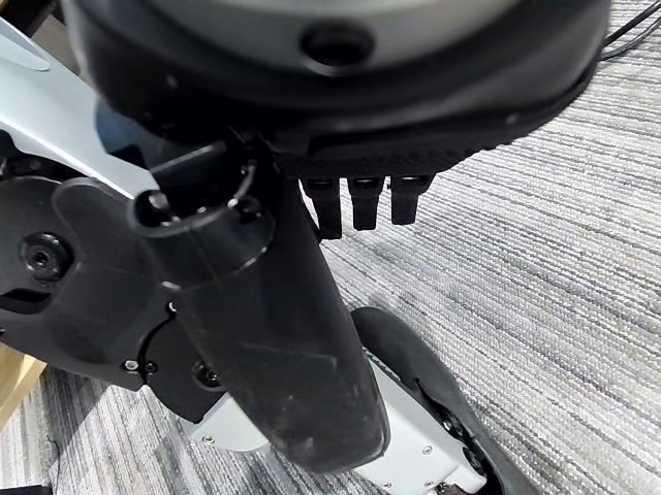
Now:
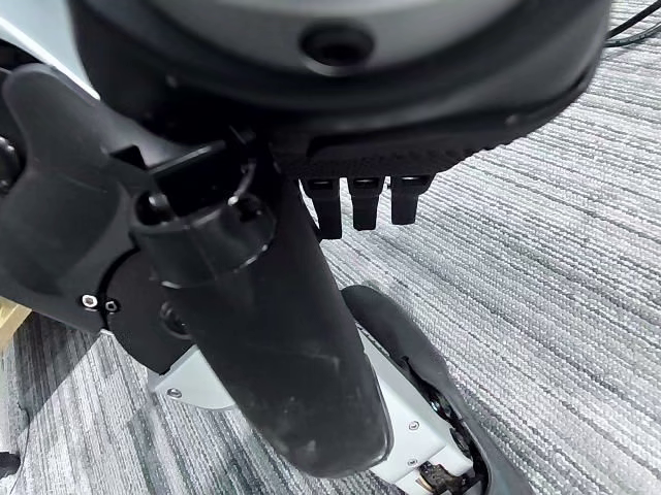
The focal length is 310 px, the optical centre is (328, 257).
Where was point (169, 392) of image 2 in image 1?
[203, 439]
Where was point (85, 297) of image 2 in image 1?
[127, 362]
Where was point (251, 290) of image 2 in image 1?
on the gripper
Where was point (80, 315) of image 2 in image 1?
[122, 377]
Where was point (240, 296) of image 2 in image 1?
on the gripper
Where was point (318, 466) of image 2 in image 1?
on the gripper
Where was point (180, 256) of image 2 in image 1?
on the gripper
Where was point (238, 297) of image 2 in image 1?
on the gripper
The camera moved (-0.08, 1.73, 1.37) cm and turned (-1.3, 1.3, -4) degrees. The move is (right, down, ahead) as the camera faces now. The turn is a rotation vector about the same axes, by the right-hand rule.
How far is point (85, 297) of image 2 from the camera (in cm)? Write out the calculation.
Same point in image 1: (127, 362)
Lens distortion: small
Corrected for the turn = (127, 362) rotated by (1.3, -1.3, 4) degrees = (112, 341)
Disparity in y = 341 - 297 = 44 px
Pixels from centre = 341 - 257 = 84 px
Depth = (focal length * move down - pixels from centre * move ahead) / disparity = (310 * 1.73 - 84 * 1.37) / 44 = (536.3 - 115.08) / 44 = 421.22 / 44 = 9.6 cm
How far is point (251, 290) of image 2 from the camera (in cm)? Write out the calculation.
Same point in image 1: it moves with the camera, so can't triangulate
Depth: about 6.2 cm
